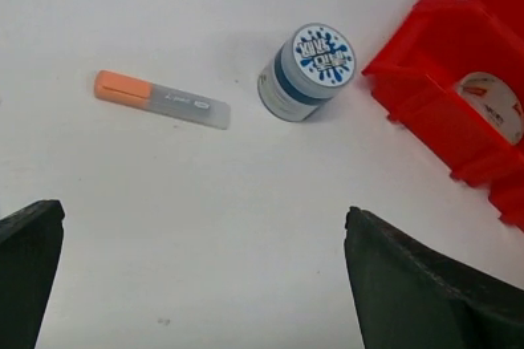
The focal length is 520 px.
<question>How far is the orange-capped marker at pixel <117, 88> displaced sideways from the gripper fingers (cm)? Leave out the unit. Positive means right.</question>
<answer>-8.1</answer>
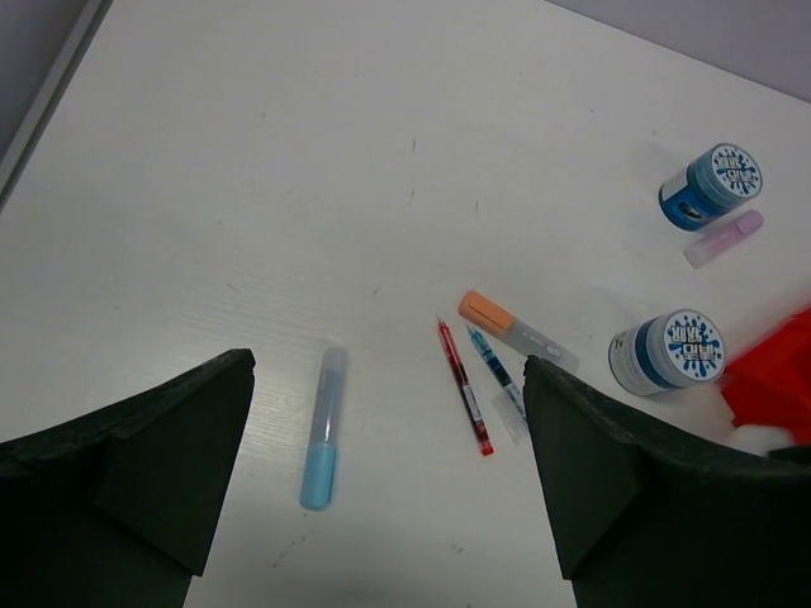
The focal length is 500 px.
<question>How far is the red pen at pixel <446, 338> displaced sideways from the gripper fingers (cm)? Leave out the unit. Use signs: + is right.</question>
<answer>+3.9</answer>
